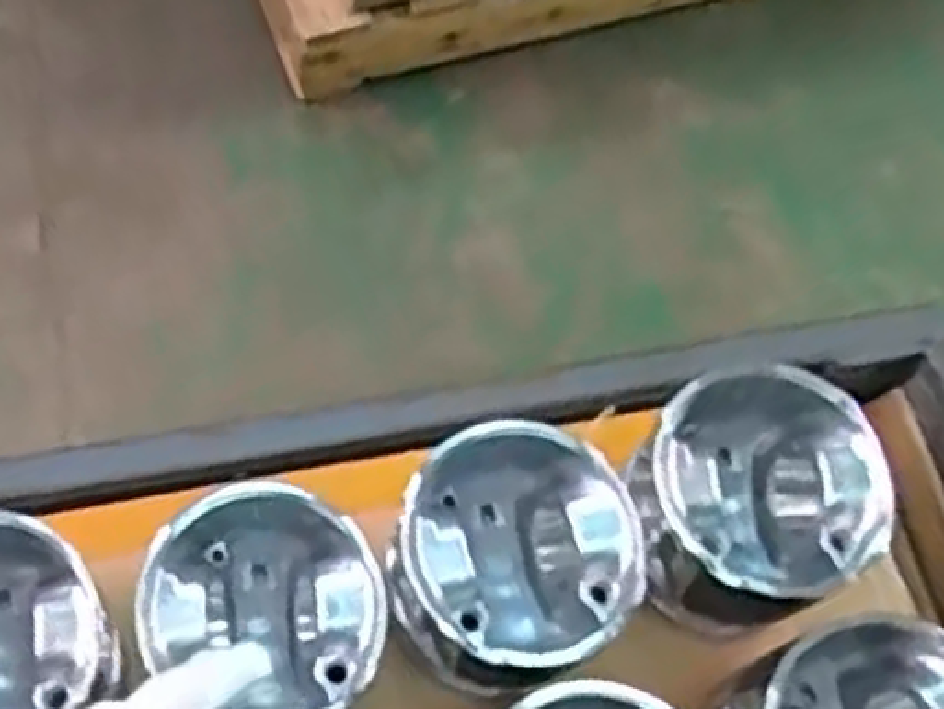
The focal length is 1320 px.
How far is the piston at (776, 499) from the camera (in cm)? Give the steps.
Opposite edges: (629, 492), (895, 492)
Real span ≈ 11.1 cm
Span in the image = 895 - 629 = 266 px
Distance from the camera = focal length × real span / span in the image = 1320 × 11.1 / 266 = 55.1 cm
